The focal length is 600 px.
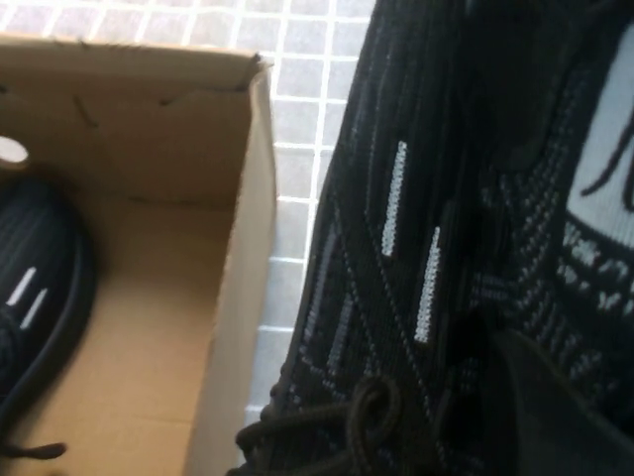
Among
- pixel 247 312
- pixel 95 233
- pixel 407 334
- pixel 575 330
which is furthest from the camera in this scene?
pixel 95 233

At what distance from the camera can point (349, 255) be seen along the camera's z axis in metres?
0.133

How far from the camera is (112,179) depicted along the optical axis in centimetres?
38.1

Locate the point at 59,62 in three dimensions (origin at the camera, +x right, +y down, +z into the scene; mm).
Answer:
(-126, -93, 300)

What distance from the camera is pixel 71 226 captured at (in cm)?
34.0

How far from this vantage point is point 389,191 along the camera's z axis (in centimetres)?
13.2

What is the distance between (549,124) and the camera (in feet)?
0.368

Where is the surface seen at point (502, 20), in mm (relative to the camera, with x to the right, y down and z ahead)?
(38, -46, 121)

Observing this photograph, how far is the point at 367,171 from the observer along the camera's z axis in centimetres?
13.6

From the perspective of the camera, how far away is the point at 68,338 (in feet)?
1.089

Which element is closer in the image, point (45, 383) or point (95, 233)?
point (45, 383)

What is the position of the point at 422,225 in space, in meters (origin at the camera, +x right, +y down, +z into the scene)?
(0.023, -0.006, 0.128)

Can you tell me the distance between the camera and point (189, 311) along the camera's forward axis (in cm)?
35.6

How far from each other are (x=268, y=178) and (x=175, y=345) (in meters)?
0.110

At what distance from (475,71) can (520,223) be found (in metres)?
0.034

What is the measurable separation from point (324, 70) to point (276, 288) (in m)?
0.194

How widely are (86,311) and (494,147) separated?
0.933 ft

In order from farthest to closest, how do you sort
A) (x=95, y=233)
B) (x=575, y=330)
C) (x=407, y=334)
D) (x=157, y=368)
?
1. (x=95, y=233)
2. (x=157, y=368)
3. (x=407, y=334)
4. (x=575, y=330)

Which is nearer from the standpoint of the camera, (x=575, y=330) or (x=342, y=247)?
(x=575, y=330)

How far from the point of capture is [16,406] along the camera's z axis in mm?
307

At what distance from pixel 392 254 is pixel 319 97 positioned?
1.130 ft

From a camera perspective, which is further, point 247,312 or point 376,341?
point 247,312

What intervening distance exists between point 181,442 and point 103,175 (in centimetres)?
17.2
